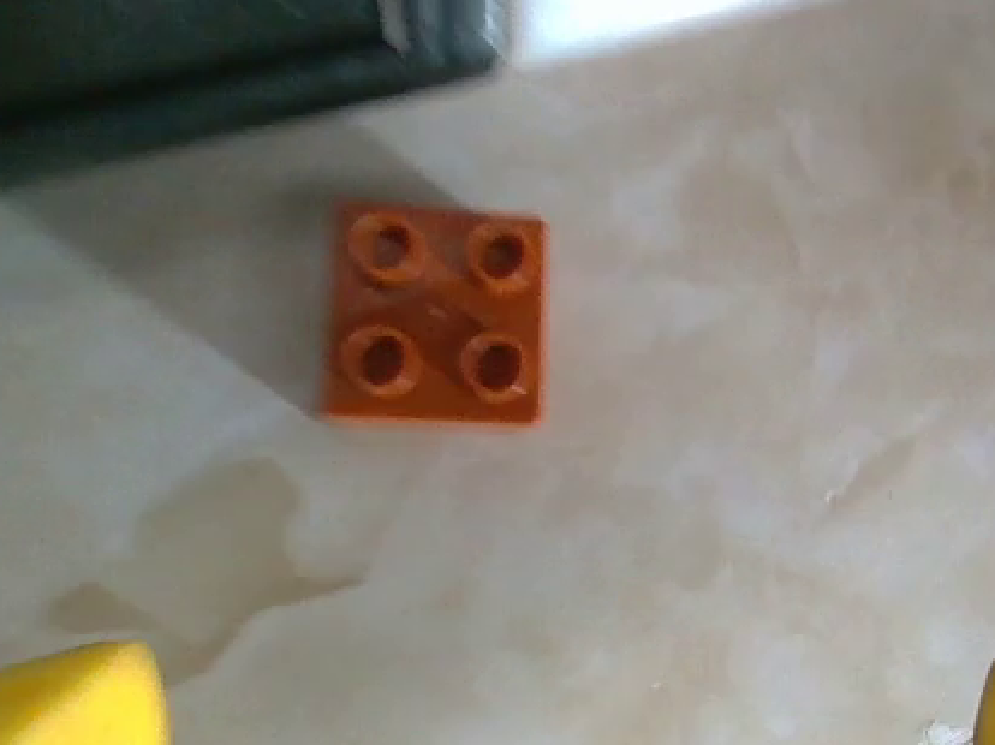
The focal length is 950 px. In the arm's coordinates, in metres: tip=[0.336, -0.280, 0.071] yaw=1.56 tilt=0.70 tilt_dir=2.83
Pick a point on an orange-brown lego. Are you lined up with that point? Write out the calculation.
Orange-brown lego: at (438, 287)
Going straight down, the gripper lands at: (479, 642)
Gap right in the picture: about -0.011 m
Gap up in the picture: about 0.052 m
Picture right, in the arm's axes = (cos(yaw), sin(yaw)) = (cos(1.56), sin(1.56)) = (0.011, 1.000)
Picture up, in the arm's axes = (-sin(yaw), cos(yaw)) = (-1.000, 0.011)
Move = gap right * picture right + gap up * picture up = -0.011 * (0.011, 1.000) + 0.052 * (-1.000, 0.011) = (-0.052, -0.010) m
Target = tip + move = (0.336, -0.280) + (-0.052, -0.010) = (0.284, -0.290) m
Length of the move = sqrt((-0.052)^2 + (-0.010)^2) = 0.053 m
Lined up (within 0.02 m)? 0.053 >= 0.02, so no
